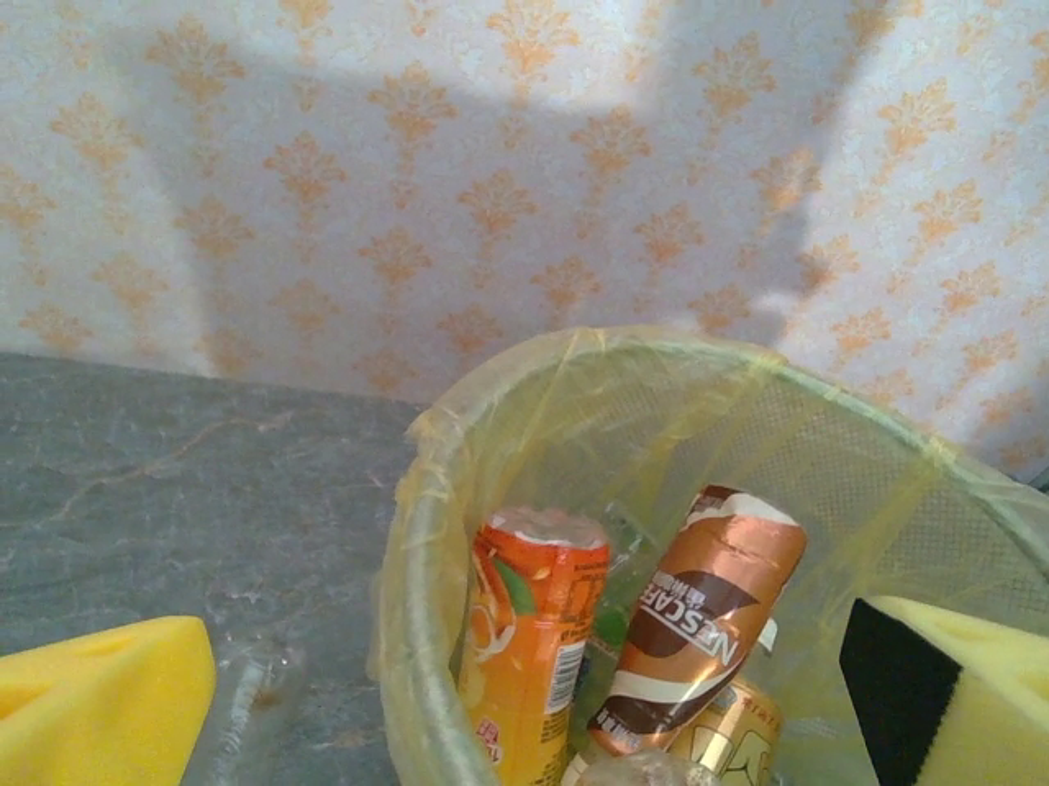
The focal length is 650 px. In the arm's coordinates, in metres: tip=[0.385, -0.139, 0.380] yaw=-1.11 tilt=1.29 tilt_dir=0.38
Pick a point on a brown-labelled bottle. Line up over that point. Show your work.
Brown-labelled bottle: at (697, 614)
Going straight down, the gripper lands: below the picture
Error right in the picture ≈ 0.119 m
Error up in the picture ≈ 0.103 m
Picture right, in the arm's axes = (cos(yaw), sin(yaw)) = (cos(-1.11), sin(-1.11)) = (0.445, -0.896)
Picture up, in the arm's axes = (-sin(yaw), cos(yaw)) = (0.896, 0.445)
Move = error right × picture right + error up × picture up = 0.119 × (0.445, -0.896) + 0.103 × (0.896, 0.445) = (0.145, -0.061) m
Goal = tip + move = (0.385, -0.139) + (0.145, -0.061) = (0.530, -0.200) m
Length of the move = √(0.145² + (-0.061)²) = 0.157 m
Lined up already (within 0.02 m)? 0.157 ≥ 0.02, so no
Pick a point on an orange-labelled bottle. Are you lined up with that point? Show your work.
Orange-labelled bottle: at (525, 631)
Going straight down, the gripper lands: below the picture
Error right in the picture ≈ 0.043 m
Error up in the picture ≈ 0.093 m
Picture right, in the arm's axes = (cos(yaw), sin(yaw)) = (cos(-1.11), sin(-1.11)) = (0.445, -0.896)
Picture up, in the arm's axes = (-sin(yaw), cos(yaw)) = (0.896, 0.445)
Move = error right × picture right + error up × picture up = 0.043 × (0.445, -0.896) + 0.093 × (0.896, 0.445) = (0.102, 0.003) m
Goal = tip + move = (0.385, -0.139) + (0.102, 0.003) = (0.487, -0.136) m
Length of the move = √(0.102² + 0.003²) = 0.102 m
Lined up (within 0.02 m)? 0.102 ≥ 0.02, so no
